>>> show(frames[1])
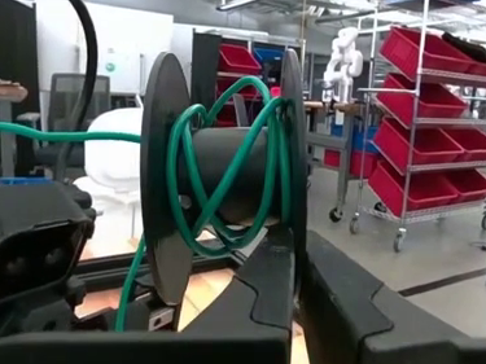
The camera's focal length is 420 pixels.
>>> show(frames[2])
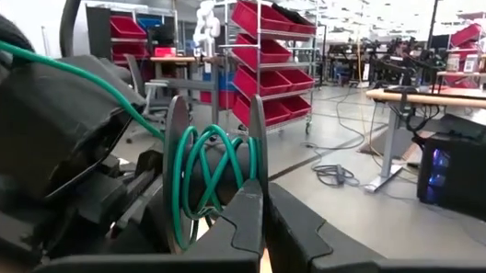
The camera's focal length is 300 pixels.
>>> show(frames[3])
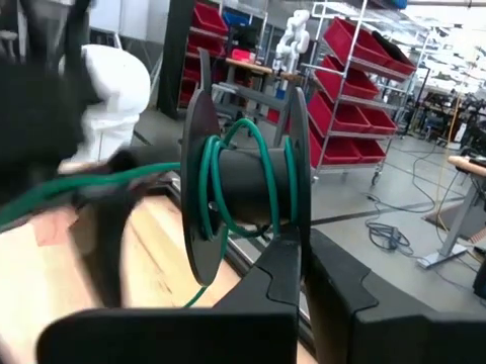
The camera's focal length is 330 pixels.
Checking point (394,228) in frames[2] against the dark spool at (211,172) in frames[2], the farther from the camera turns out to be point (394,228) in frames[2].
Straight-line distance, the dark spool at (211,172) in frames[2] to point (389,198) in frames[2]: 2.43m.
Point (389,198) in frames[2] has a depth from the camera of 2.23m.
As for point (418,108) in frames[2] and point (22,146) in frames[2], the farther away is point (418,108) in frames[2].
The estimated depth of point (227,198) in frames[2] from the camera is 0.11m.
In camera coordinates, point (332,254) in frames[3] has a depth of 0.08m.
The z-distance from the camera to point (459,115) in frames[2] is 2.15m.
